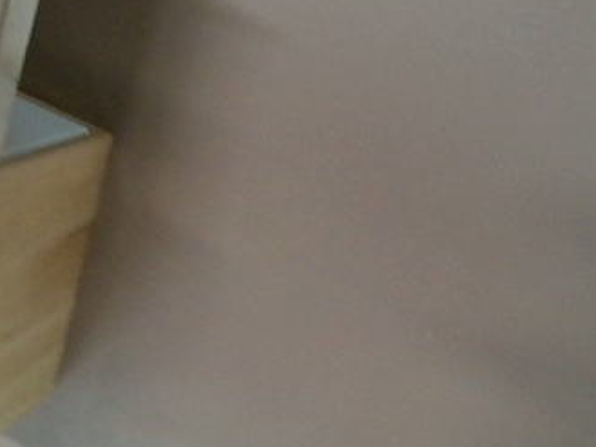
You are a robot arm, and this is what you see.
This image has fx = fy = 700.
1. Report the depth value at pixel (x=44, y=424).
Relative to the camera, pixel (x=44, y=424) sits at a depth of 64.5cm.
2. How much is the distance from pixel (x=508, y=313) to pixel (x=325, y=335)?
Taking depth into account, pixel (x=508, y=313) and pixel (x=325, y=335) are 13.1cm apart.
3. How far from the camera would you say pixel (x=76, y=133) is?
From the viewpoint of this photo, pixel (x=76, y=133) is 50.6cm away.
